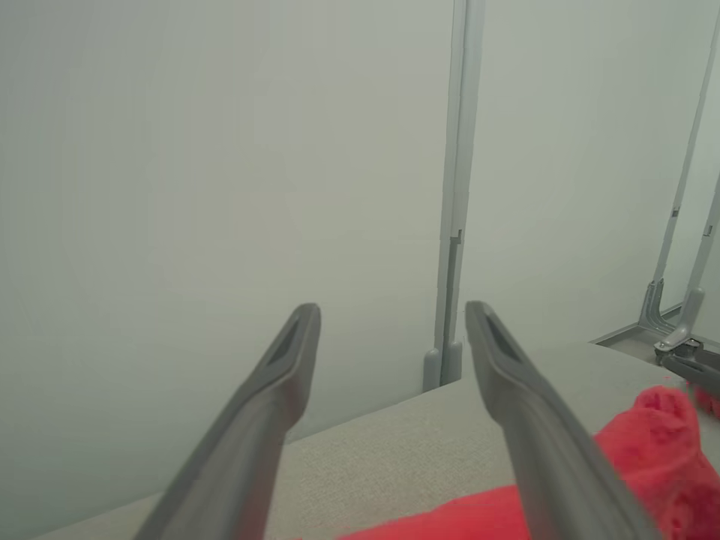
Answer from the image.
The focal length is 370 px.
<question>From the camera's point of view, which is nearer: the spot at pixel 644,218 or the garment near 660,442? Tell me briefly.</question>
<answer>The garment near 660,442 sits closer.</answer>
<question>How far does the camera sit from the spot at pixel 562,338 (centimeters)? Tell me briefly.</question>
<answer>Its depth is about 98.2 centimetres.</answer>
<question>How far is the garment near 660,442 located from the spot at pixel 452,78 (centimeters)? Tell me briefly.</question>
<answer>Roughly 59.8 centimetres.</answer>
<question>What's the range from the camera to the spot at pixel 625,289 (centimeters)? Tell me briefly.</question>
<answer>Close to 106.0 centimetres.</answer>
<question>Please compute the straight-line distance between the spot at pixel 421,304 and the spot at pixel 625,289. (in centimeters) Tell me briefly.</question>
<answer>77.2 centimetres or so.</answer>
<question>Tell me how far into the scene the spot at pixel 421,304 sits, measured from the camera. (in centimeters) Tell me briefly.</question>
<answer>The spot at pixel 421,304 sits about 73.5 centimetres away.</answer>
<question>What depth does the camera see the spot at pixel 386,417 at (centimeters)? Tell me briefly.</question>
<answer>Depth: 41.0 centimetres.</answer>
